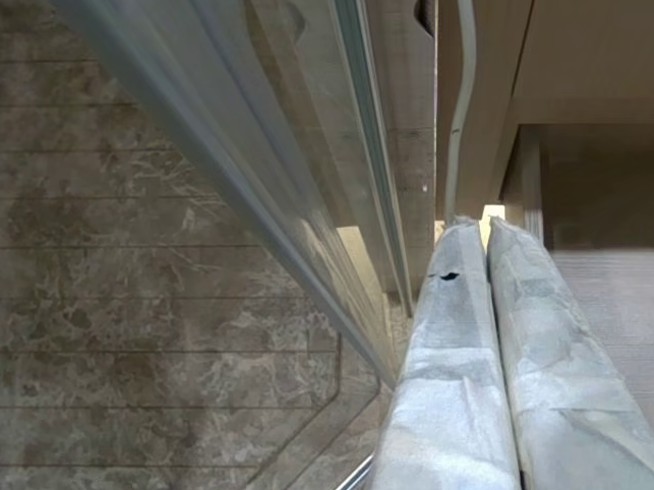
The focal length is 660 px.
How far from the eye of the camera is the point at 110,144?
3.384 feet

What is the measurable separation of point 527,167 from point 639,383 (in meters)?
0.253

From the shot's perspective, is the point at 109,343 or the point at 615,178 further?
the point at 109,343

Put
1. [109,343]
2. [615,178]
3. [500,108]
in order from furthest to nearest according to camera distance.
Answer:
[109,343] → [615,178] → [500,108]

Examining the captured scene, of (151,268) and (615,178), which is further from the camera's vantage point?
(151,268)

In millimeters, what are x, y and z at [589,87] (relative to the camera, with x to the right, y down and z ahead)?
(192, -116, 466)

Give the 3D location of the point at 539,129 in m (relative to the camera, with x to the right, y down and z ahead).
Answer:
(0.200, -0.109, 0.604)

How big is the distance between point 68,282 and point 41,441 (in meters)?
0.215

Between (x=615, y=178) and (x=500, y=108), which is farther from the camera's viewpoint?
(x=615, y=178)

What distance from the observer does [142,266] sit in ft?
3.177

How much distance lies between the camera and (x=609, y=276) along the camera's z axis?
65.4 centimetres

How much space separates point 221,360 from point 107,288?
193 mm

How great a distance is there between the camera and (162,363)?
921 mm

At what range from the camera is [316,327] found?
0.909 meters

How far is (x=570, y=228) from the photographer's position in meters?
0.672

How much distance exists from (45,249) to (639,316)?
2.614ft

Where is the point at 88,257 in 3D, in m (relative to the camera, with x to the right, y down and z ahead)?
(-0.328, 0.020, 0.982)

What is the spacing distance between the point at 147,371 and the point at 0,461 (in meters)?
0.215

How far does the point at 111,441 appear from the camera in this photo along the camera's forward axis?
2.947 feet

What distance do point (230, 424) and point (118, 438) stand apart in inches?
5.72

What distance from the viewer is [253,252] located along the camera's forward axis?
956 millimetres

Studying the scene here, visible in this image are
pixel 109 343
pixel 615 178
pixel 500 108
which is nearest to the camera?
pixel 500 108

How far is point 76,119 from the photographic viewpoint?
1.051 metres
